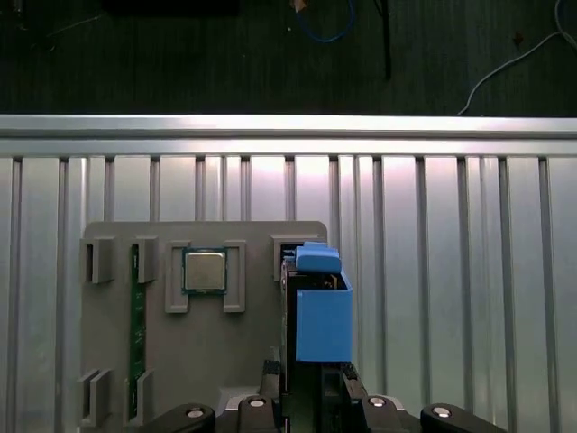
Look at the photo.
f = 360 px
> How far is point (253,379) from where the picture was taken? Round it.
The distance from the camera to point (253,379) is 0.30 metres.
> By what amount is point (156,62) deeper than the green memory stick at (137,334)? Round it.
Compared with the green memory stick at (137,334), point (156,62) is farther from the lens by 0.84 metres.
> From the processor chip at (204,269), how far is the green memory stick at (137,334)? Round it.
The straight-line distance between the processor chip at (204,269) and the green memory stick at (137,334) is 0.07 metres.
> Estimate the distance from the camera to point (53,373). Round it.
In camera coordinates, point (53,373) has a depth of 0.30 metres.
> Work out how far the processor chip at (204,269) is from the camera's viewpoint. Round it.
The estimated depth of the processor chip at (204,269) from the camera is 0.29 metres.
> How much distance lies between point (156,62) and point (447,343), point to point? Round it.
The distance separating point (156,62) and point (447,343) is roughly 1.15 metres.
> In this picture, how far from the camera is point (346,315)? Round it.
From where the picture was taken, point (346,315) is about 0.13 metres away.
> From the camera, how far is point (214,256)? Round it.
The distance between the camera and point (214,256) comes out to 0.29 metres.
